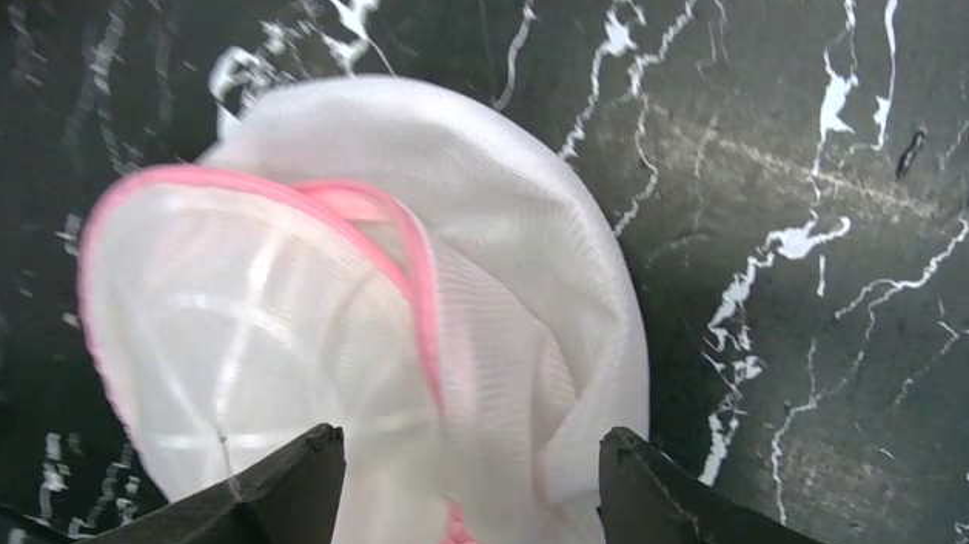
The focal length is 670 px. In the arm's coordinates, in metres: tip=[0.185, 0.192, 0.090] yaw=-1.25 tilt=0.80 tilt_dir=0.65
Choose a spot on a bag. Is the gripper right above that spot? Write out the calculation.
Bag: at (358, 276)
Spot straight below the gripper: (505, 414)
Offset right in the picture ≈ -0.046 m
Offset up in the picture ≈ 0.035 m
Picture right, in the arm's axes = (cos(yaw), sin(yaw)) = (cos(-1.25), sin(-1.25)) = (0.315, -0.949)
Picture up, in the arm's axes = (-sin(yaw), cos(yaw)) = (0.949, 0.315)
Move = offset right · picture right + offset up · picture up = -0.046 · (0.315, -0.949) + 0.035 · (0.949, 0.315) = (0.019, 0.055) m
New position = tip + move = (0.185, 0.192) + (0.019, 0.055) = (0.204, 0.247) m
Length of the move = √(0.019² + 0.055²) = 0.058 m
Lined up (within 0.02 m)? 0.058 ≥ 0.02, so no
